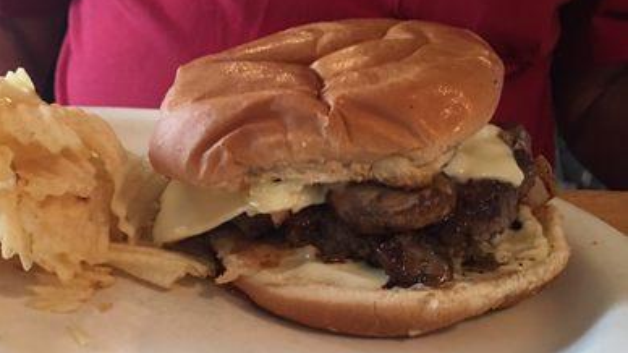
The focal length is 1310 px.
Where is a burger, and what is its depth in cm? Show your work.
Position in the image: (356, 178)
Endpoints: (156, 127), (560, 230)
Span in the image = sqrt((560 - 156)^2 + (230 - 127)^2) = 417 px
Physical span ≈ 13.8 cm
Depth = focal length * physical span / span in the image = 1310 * 13.8 / 417 = 43.4 cm
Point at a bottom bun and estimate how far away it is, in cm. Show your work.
Position in the image: (411, 300)
Endpoints: (256, 303), (564, 267)
Span in the image = sqrt((564 - 256)^2 + (303 - 267)^2) = 310 px
Physical span ≈ 10.1 cm
Depth = focal length * physical span / span in the image = 1310 * 10.1 / 310 = 42.7 cm
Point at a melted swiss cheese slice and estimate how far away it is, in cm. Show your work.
Position in the image: (298, 196)
Endpoints: (156, 219), (512, 154)
Span in the image = sqrt((512 - 156)^2 + (219 - 154)^2) = 362 px
Physical span ≈ 12.4 cm
Depth = focal length * physical span / span in the image = 1310 * 12.4 / 362 = 44.9 cm
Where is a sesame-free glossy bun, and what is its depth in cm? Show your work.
Position in the image: (327, 104)
Endpoints: (152, 136), (502, 75)
Span in the image = sqrt((502 - 152)^2 + (136 - 75)^2) = 355 px
Physical span ≈ 11.6 cm
Depth = focal length * physical span / span in the image = 1310 * 11.6 / 355 = 42.8 cm
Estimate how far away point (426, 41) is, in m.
0.45
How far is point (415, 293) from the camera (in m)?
0.42
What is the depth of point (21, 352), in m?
0.41
